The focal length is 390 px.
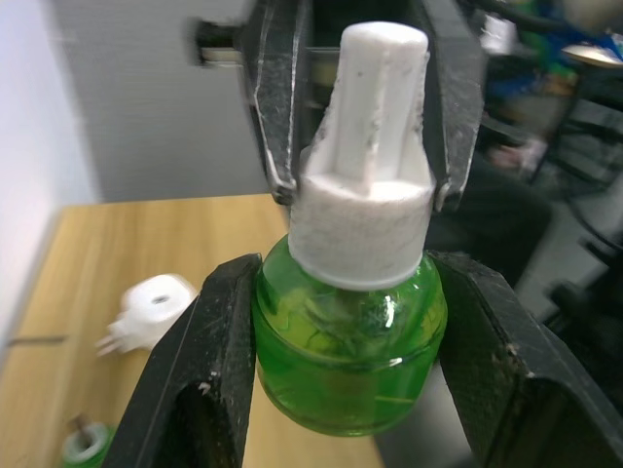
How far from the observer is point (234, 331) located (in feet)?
0.215

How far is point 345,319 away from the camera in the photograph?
66 millimetres

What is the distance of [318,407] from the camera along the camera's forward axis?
0.239ft

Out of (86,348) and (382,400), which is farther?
(86,348)

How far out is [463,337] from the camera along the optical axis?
0.235ft

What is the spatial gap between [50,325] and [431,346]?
1.360ft

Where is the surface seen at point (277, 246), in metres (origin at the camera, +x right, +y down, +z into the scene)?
(-0.007, 0.003, 0.078)

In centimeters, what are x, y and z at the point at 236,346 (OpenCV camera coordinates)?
(-1.3, 2.0, 6.6)

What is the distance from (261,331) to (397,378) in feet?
0.088

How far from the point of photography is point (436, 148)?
69mm

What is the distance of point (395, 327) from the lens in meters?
0.068

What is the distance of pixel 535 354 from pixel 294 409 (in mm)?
45

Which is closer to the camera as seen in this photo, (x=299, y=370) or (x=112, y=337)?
(x=299, y=370)

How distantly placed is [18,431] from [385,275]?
1.169 feet

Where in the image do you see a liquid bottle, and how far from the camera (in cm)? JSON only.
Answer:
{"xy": [348, 355], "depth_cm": 6.6}

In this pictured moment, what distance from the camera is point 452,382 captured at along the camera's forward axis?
3.01 inches

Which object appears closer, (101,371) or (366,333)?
(366,333)

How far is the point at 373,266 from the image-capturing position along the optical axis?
0.206ft

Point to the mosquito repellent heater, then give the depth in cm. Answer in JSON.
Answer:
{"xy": [148, 313], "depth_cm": 33.8}
